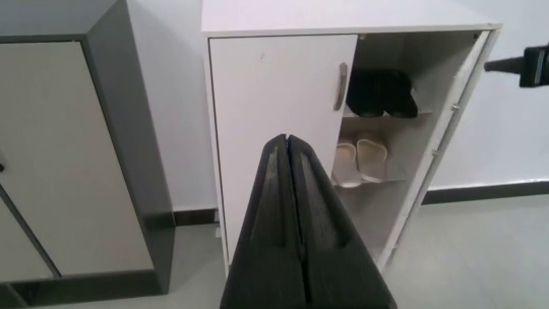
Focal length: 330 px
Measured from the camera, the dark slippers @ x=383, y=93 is six hundred sixty millimetres away.
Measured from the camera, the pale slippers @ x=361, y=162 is seven hundred seventy-two millimetres away.
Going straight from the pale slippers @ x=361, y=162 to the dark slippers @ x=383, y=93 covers one hundred seventy-nine millimetres.
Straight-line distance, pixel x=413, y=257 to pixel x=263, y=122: six hundred sixty-two millimetres.
